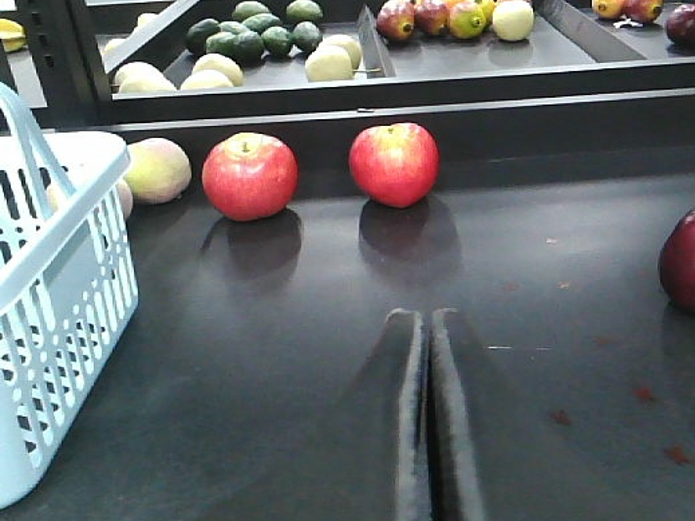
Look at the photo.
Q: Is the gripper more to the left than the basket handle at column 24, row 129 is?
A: no
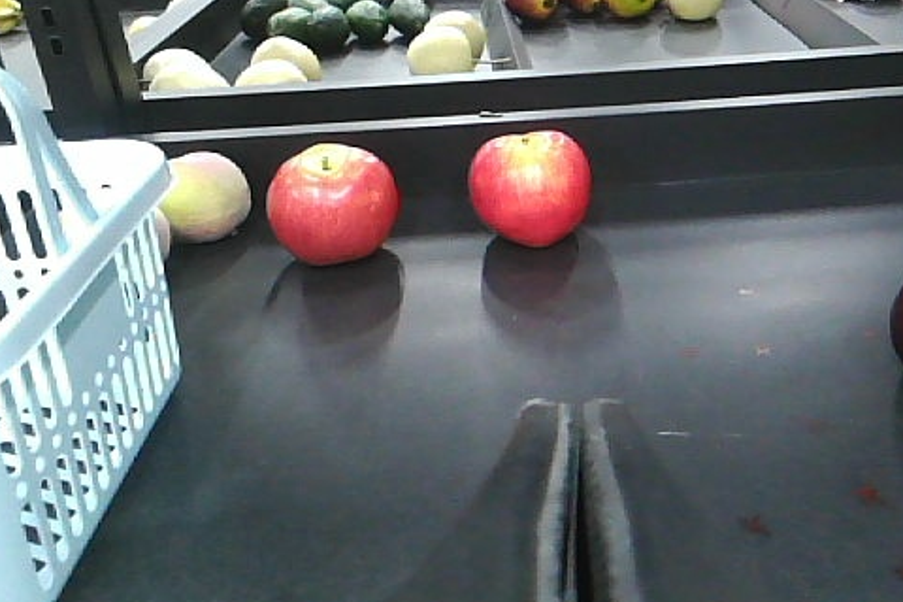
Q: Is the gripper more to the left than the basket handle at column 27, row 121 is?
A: no
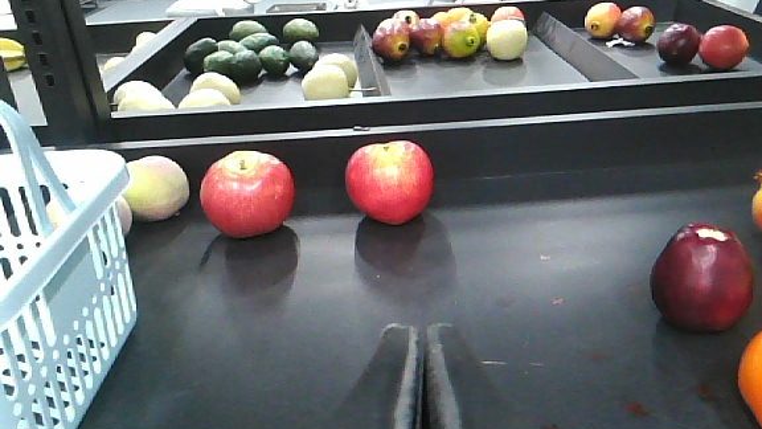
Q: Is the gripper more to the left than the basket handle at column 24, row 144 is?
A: no
